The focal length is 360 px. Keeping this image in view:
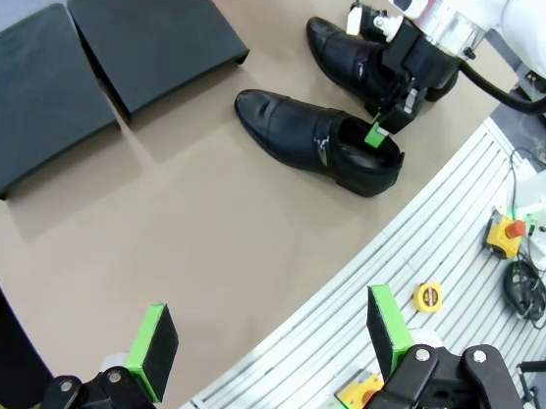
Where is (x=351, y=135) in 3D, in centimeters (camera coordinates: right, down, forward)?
(11.3, -10.0, 50.4)

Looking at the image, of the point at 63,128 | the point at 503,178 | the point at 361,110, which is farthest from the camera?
the point at 503,178

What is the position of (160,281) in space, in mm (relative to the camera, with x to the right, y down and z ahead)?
(-153, 106, 464)

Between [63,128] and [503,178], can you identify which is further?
[503,178]

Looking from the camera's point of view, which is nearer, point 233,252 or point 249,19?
point 233,252

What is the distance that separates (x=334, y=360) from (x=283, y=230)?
28.3cm

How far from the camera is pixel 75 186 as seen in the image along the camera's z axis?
47.9 centimetres

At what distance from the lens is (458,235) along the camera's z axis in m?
0.737

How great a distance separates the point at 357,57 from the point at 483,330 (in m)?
0.643

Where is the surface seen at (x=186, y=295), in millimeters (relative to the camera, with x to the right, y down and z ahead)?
(-118, 124, 465)

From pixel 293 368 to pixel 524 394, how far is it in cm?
63.2

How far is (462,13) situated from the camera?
32.8 centimetres

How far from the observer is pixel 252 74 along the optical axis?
0.594 meters

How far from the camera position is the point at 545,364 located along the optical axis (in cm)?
46.7

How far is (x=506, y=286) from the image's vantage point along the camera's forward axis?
703 millimetres

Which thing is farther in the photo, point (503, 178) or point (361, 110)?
point (503, 178)

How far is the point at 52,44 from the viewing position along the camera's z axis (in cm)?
42.9

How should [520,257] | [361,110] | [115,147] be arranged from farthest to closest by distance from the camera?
[520,257], [361,110], [115,147]

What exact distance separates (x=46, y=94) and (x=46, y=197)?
0.506ft

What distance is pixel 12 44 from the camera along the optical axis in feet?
1.335

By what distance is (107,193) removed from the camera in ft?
1.593

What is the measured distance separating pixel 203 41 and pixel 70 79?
213mm

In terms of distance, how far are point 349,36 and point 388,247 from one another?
41.7 centimetres
